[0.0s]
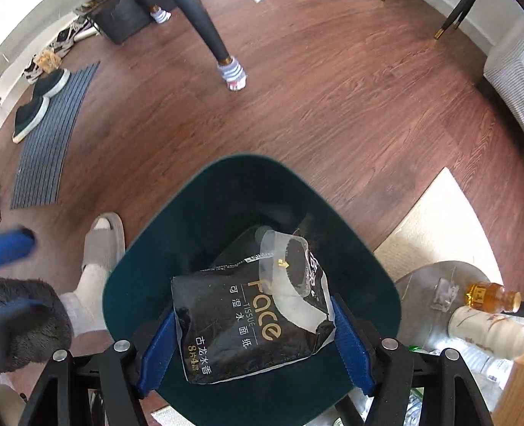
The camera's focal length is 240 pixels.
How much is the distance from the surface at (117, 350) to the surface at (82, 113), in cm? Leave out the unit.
82.1
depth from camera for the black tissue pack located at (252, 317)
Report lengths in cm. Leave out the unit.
9.1
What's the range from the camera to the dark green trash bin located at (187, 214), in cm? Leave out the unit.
21.2
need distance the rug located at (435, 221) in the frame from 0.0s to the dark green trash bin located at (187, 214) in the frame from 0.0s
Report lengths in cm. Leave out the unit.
52.7
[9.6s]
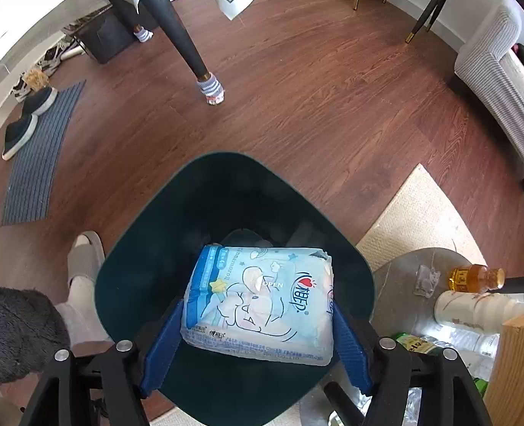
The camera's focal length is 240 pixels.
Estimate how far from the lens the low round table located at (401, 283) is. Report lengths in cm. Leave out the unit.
32.2
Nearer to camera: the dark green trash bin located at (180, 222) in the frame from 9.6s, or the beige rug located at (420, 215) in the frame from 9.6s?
dark green trash bin
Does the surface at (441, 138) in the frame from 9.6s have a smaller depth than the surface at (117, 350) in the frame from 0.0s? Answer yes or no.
no
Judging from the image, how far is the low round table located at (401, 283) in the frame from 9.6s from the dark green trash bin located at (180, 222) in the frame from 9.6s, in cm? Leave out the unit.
34.7
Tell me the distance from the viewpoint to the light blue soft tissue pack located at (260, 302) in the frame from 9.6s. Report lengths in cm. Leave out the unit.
9.8
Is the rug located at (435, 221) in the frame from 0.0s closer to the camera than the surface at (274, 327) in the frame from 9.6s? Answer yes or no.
no
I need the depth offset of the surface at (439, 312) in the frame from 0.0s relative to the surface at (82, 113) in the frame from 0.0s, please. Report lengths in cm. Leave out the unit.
-26.5
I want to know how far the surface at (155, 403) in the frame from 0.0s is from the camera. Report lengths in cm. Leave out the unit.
39.1
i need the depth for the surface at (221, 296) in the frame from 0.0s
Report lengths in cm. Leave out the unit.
9.8
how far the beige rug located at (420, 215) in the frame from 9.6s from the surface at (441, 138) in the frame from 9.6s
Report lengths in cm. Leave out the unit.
30.5
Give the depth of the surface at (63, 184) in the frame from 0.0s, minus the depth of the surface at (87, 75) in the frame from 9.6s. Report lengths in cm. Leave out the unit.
-12.2
